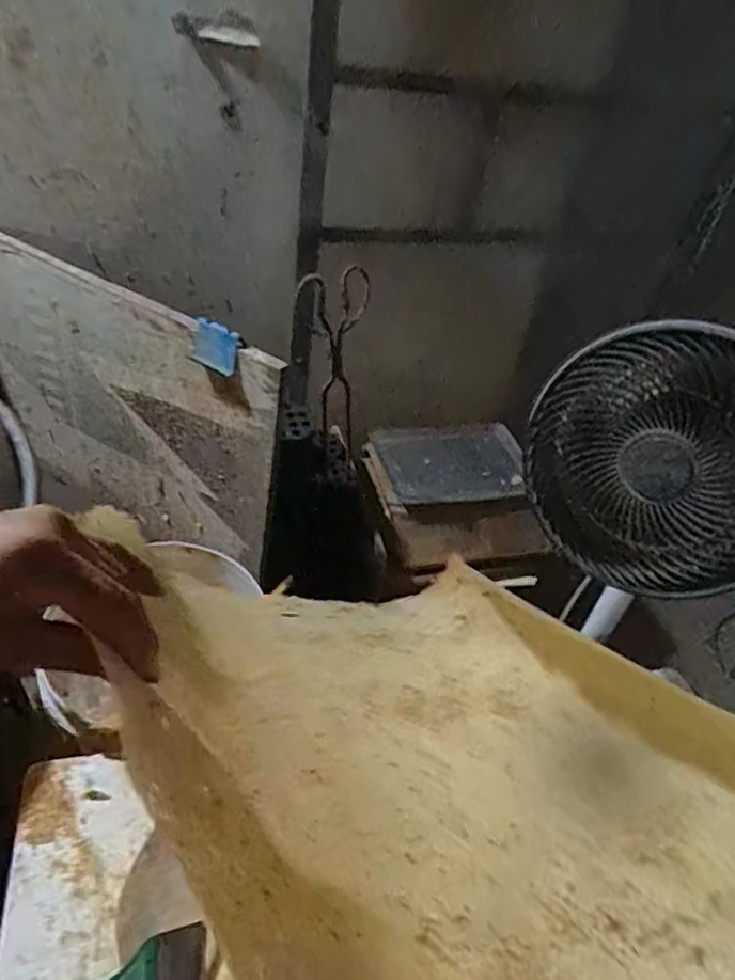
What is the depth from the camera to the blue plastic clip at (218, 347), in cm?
82.1
